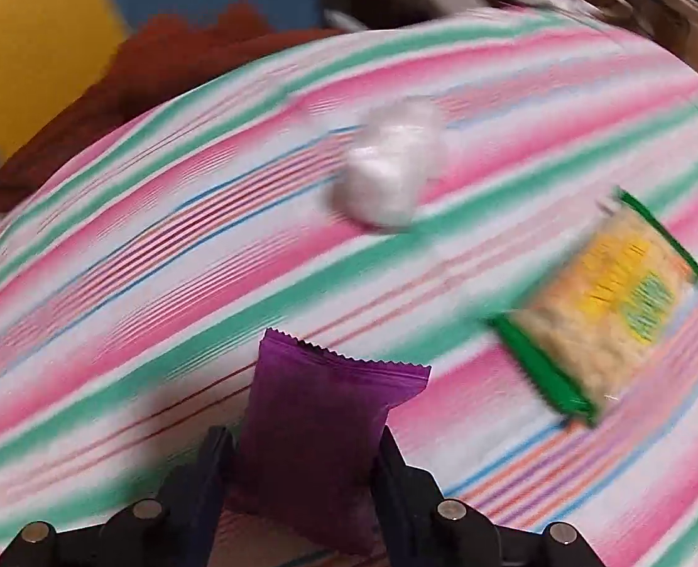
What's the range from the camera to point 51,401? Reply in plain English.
150 millimetres.
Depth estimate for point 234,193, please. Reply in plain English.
Point 234,193 sits about 197 millimetres away.
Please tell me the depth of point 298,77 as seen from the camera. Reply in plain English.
Roughly 232 millimetres.
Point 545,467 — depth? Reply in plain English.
That's 116 millimetres.
